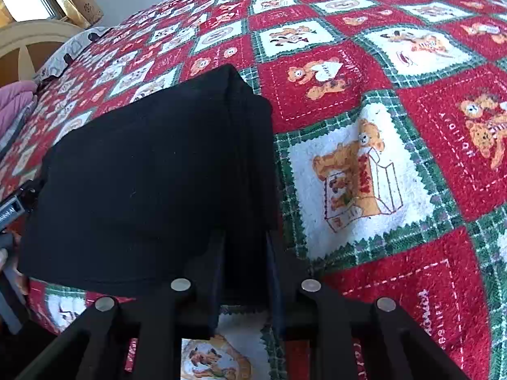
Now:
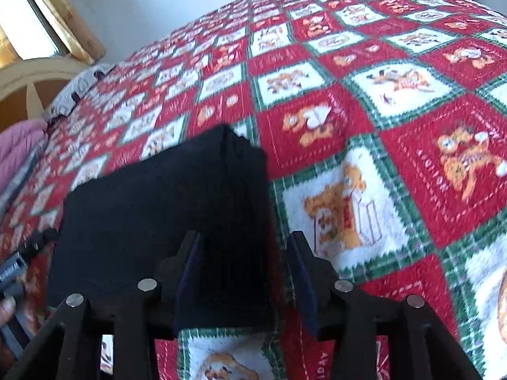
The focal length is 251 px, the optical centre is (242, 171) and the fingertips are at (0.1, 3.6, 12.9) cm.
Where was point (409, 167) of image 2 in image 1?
[432, 129]
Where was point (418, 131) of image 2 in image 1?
[439, 93]
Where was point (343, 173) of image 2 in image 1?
[358, 131]
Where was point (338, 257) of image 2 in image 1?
[354, 226]
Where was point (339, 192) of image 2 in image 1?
[354, 151]
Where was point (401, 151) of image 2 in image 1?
[421, 111]
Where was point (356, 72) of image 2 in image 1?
[369, 31]
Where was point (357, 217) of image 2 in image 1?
[376, 179]
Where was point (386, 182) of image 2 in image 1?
[406, 144]
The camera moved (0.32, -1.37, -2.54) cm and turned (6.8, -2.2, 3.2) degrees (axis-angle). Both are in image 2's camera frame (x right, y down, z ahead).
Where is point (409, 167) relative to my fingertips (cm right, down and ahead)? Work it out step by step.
In image 1: (432, 129)
Lens distortion: too large to triangulate
Depth ≈ 13.0 cm
Right of the camera ≈ 10.3 cm
Down from the camera ≈ -0.3 cm
Offset = (right, down, depth) − fingertips = (10.3, -0.3, 13.0) − (0.1, 3.6, 12.9) = (10.2, -3.9, 0.1) cm
Between the fingers? no
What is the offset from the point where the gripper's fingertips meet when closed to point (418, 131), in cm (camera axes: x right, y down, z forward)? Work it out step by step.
In image 1: (439, 93)
Lens distortion: too large to triangulate
Depth ≈ 14.0 cm
Right of the camera ≈ 12.1 cm
Down from the camera ≈ -2.8 cm
Offset = (right, down, depth) − fingertips = (12.1, -2.8, 14.0) − (0.1, 3.6, 12.9) = (12.0, -6.4, 1.1) cm
Between the fingers? no
